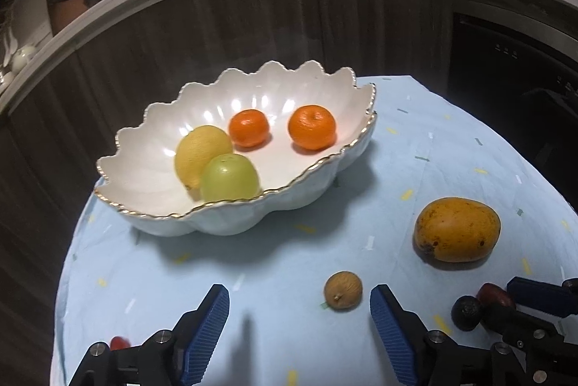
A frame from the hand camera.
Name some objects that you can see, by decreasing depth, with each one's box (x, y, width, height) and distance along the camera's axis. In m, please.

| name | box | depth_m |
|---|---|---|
| white scalloped bowl | [95, 61, 281, 175] | 0.218 |
| yellow lemon | [174, 125, 59, 64] | 0.190 |
| green grape | [200, 154, 59, 48] | 0.169 |
| brown longan fruit | [324, 271, 39, 38] | 0.133 |
| small red fruit | [109, 336, 22, 15] | 0.125 |
| dark blueberry | [451, 296, 32, 35] | 0.116 |

